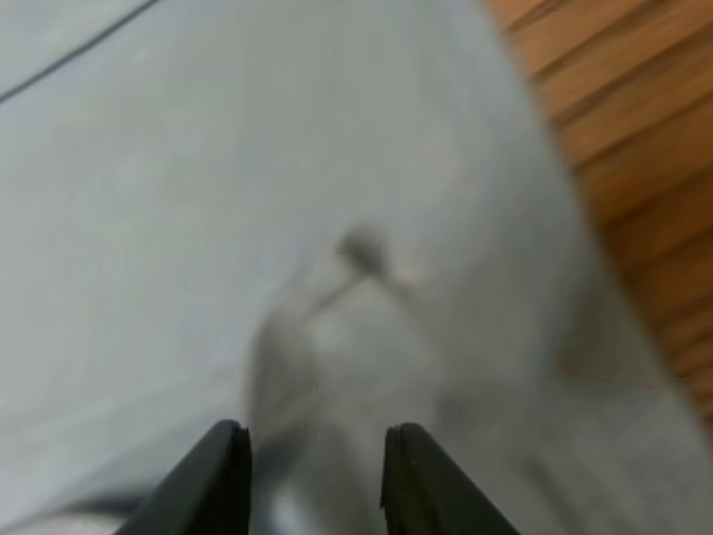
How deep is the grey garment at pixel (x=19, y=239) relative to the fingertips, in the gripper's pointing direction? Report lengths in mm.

73 mm

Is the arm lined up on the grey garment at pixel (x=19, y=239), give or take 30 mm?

No

